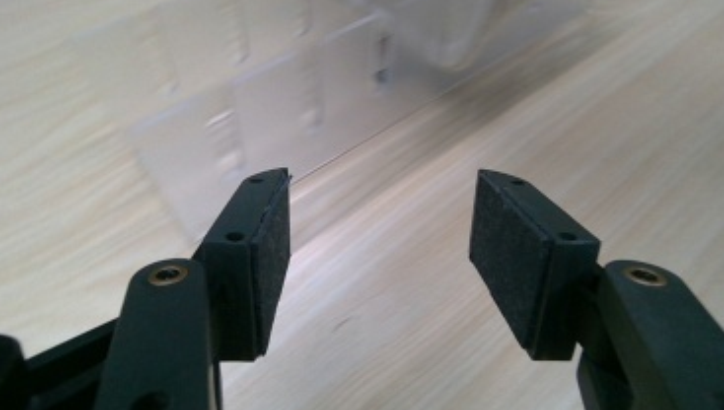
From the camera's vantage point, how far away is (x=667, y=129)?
22.6 centimetres

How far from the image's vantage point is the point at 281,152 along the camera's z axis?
180mm

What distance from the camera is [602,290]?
74mm

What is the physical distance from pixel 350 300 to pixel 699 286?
0.462 feet

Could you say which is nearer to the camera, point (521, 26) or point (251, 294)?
point (251, 294)

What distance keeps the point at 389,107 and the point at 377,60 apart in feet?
0.106

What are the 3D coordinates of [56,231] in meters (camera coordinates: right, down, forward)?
(-0.136, 0.012, 0.186)

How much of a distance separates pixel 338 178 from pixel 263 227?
0.403 feet

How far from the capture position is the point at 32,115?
230mm

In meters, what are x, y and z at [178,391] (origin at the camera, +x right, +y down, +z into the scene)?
(-0.022, 0.022, 0.050)

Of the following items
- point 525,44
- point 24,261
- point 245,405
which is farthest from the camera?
point 525,44

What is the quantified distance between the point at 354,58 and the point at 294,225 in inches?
2.96

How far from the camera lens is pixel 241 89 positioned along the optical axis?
14.6 cm

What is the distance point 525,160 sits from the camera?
21.2 cm

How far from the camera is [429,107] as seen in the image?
0.234 meters

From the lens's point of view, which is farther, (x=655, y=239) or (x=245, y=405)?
(x=655, y=239)

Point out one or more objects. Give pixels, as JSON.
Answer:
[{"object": "clear stand", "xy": [263, 95]}]

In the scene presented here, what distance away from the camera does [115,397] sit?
0.050 meters
